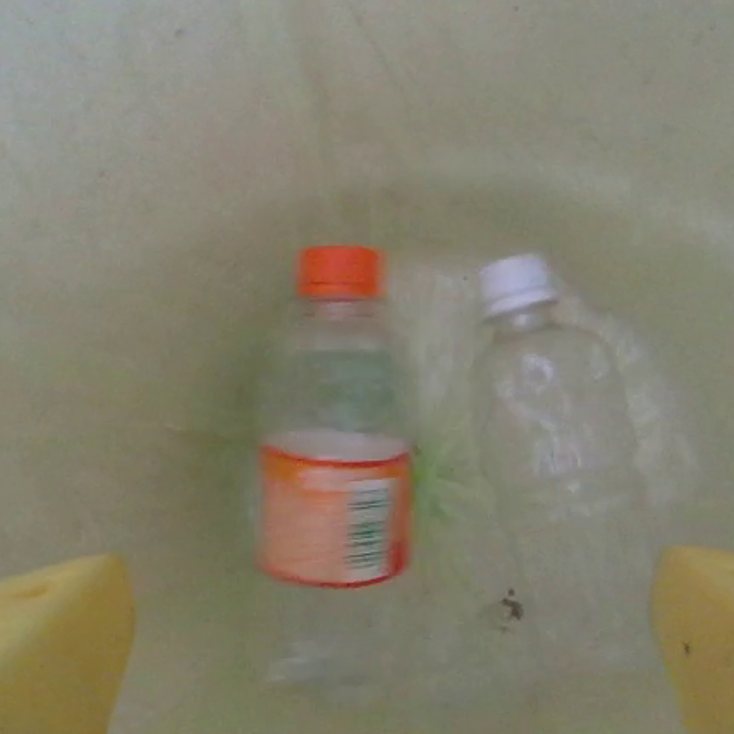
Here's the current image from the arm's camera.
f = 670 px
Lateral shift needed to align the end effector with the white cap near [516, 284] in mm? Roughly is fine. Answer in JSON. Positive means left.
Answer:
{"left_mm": -61}
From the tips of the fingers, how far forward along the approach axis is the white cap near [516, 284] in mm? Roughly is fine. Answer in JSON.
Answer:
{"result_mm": 218}
